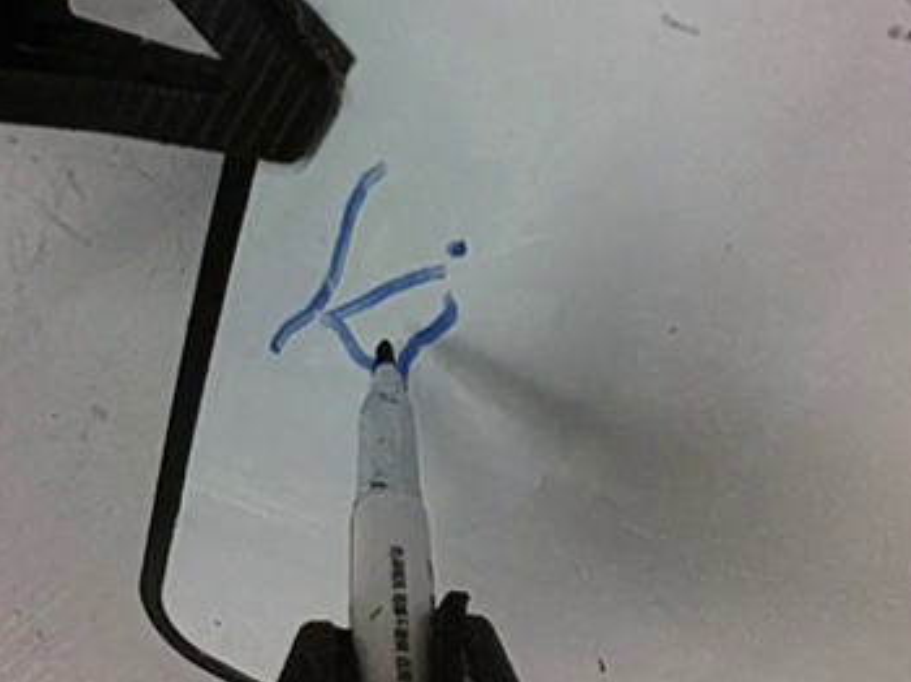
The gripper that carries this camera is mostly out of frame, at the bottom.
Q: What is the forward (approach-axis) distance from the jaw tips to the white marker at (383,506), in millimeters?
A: 14 millimeters.
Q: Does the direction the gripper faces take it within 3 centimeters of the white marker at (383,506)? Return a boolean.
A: True
